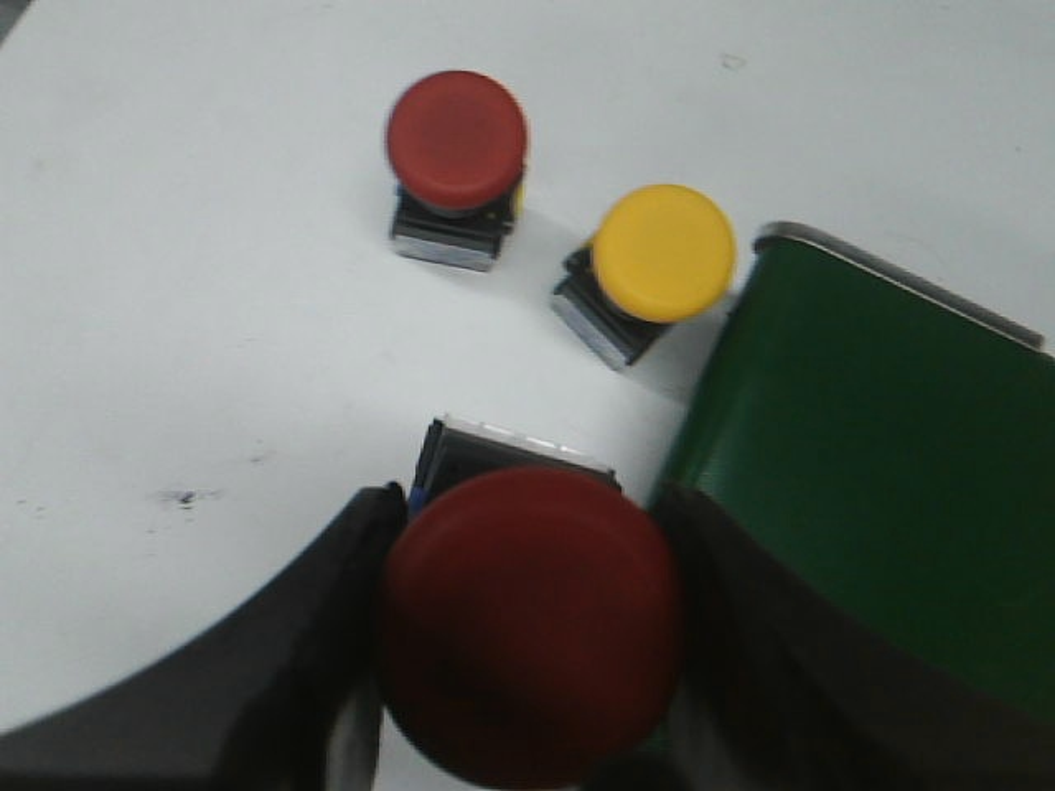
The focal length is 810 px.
Give an estimate of the distance between the red button seen at (455, 124) and the yellow button seen at (665, 246).

~65 mm

What gripper opening do I need for the yellow button seen at (665, 246)?

~38 mm

Estimate depth: the red button seen at (455, 124).

~217 mm

I want to know how far the yellow button seen at (665, 246) is from the camera.

~217 mm

